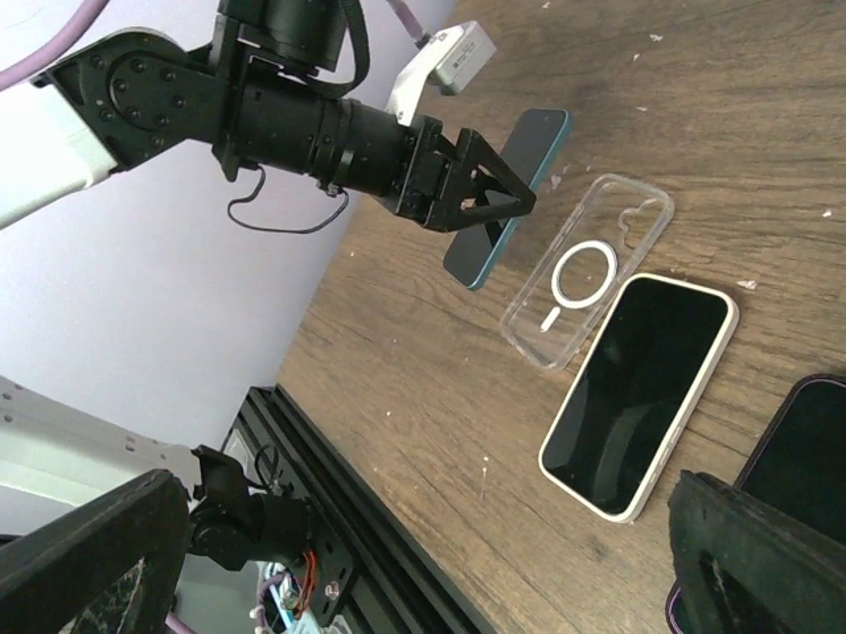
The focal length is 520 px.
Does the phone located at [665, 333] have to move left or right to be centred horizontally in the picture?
Left
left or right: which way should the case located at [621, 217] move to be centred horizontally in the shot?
Left
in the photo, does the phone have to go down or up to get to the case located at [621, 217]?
Up
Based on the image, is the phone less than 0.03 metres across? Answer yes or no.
No
